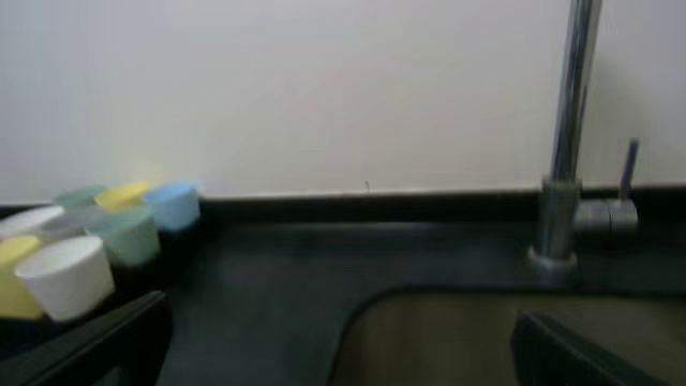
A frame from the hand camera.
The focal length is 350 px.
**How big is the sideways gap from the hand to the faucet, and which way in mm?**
right 230

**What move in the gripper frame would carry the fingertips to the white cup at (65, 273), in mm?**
left 275, down 156, forward 188

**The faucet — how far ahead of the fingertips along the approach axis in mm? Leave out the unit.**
236

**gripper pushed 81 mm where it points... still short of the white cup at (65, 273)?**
Yes.

